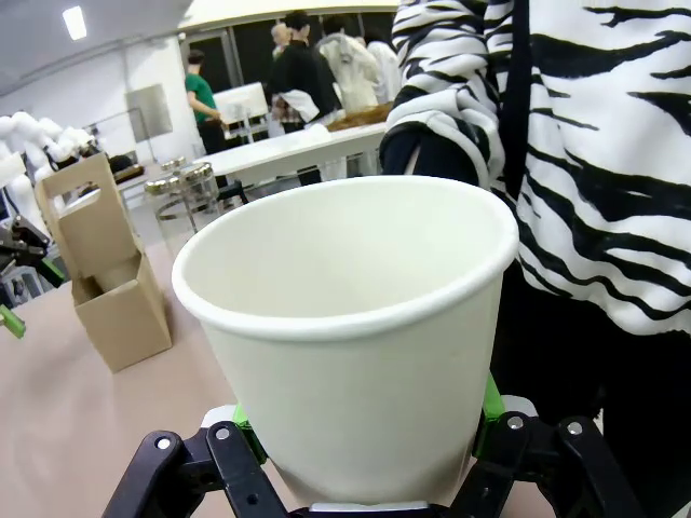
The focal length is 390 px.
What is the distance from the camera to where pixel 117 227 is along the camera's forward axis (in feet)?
1.38

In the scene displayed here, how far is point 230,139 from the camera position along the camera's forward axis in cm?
437.1

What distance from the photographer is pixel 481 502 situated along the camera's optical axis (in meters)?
0.08

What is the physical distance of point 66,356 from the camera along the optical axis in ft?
1.40

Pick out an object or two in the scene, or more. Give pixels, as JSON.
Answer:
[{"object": "striped sleeve", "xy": [445, 89]}]

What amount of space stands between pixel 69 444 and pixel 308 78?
9.333 feet

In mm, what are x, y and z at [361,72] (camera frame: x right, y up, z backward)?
(132, 1628, -3016)

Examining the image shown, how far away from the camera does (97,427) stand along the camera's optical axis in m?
0.30

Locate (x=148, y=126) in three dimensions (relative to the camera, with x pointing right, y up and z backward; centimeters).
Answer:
(-310.2, 222.2, -540.1)

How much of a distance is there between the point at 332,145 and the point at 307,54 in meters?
1.54

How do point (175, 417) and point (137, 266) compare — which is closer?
point (175, 417)

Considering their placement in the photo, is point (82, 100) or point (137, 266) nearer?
point (137, 266)

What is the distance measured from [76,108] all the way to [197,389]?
6.37m

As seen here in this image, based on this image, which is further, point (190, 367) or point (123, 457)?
point (190, 367)

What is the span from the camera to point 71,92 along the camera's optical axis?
451.9 centimetres

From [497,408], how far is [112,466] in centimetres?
31.3

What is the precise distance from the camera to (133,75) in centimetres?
500.1

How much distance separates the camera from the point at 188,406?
0.32 m
